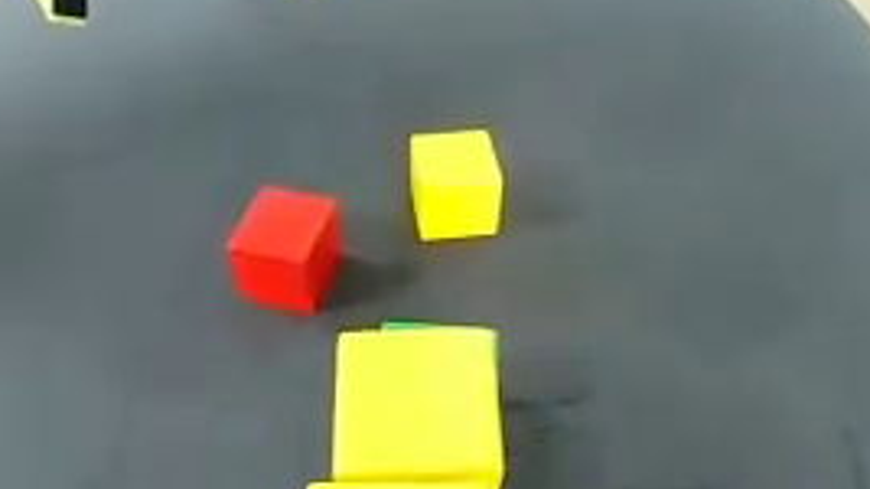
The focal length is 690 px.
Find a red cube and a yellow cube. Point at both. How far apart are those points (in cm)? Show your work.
Red cube: pixel (288, 236), depth ~ 23.0 cm
Yellow cube: pixel (454, 171), depth ~ 24.8 cm
Gap across the image ~ 6.3 cm
Depth gap = 24.8 - 23.0 = 1.8 cm
Straight-line distance = sqrt(gap across the image**2 + depth gap**2) = sqrt(6.3**2 + 1.8**2) = 6.6 cm
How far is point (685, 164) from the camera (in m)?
0.291
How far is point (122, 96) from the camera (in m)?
0.330
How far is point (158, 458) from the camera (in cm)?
21.2
